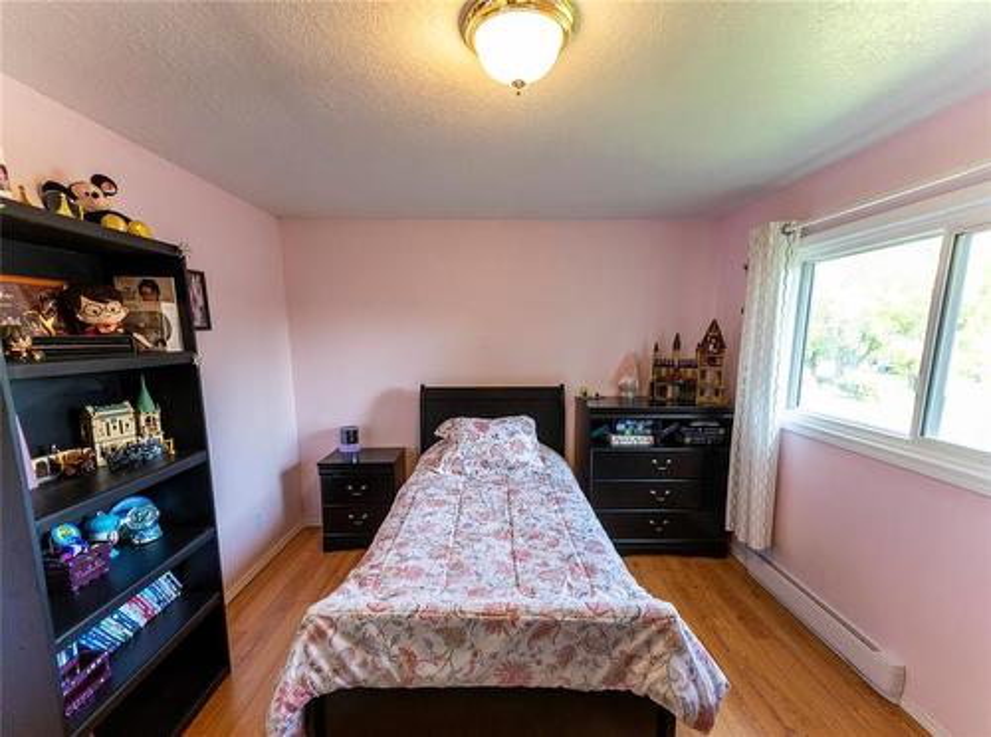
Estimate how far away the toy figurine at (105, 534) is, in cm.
142.9
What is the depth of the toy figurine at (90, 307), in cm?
134.3
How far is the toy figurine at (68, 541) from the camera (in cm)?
128.9
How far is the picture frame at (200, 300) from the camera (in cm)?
214.6
